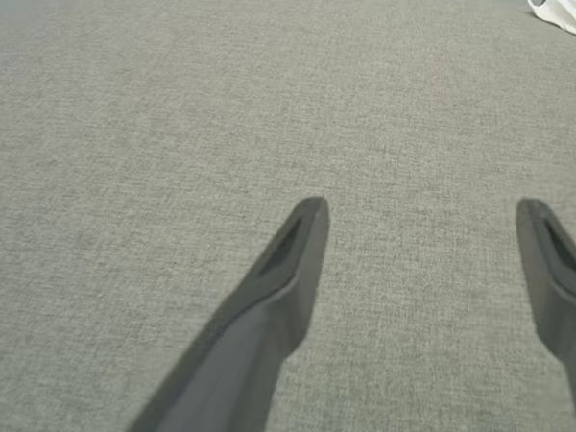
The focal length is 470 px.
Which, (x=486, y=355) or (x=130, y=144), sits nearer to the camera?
(x=486, y=355)

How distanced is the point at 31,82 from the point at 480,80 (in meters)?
0.26

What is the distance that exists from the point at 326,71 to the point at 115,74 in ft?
0.39

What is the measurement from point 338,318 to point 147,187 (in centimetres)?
10.5

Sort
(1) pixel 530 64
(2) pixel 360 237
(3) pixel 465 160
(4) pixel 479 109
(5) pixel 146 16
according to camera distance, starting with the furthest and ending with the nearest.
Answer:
(5) pixel 146 16 > (1) pixel 530 64 > (4) pixel 479 109 > (3) pixel 465 160 > (2) pixel 360 237

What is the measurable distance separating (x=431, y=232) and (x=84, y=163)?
6.27 inches

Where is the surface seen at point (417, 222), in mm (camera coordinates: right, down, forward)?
(55, 3, 195)

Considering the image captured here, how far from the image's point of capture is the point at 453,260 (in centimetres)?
18.1

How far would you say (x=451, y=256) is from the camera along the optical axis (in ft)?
0.60

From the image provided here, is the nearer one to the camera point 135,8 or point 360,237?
point 360,237

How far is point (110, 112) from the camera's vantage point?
10.31 inches

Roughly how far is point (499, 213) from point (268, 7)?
24.6 cm

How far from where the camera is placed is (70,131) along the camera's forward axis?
25.4 centimetres

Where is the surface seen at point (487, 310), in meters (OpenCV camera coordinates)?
(0.074, 0.036, 0.166)

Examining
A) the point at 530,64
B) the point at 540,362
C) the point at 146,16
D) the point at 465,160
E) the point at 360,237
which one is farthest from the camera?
the point at 146,16

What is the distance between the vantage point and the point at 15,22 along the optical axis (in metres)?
0.36

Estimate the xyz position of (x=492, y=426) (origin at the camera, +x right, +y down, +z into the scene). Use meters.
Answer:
(0.065, 0.069, 0.143)

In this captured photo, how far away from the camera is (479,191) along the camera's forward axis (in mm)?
202

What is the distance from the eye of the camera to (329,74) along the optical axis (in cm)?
27.4

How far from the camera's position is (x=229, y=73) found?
0.921 ft

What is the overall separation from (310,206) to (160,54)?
237mm

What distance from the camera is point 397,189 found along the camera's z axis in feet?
0.68
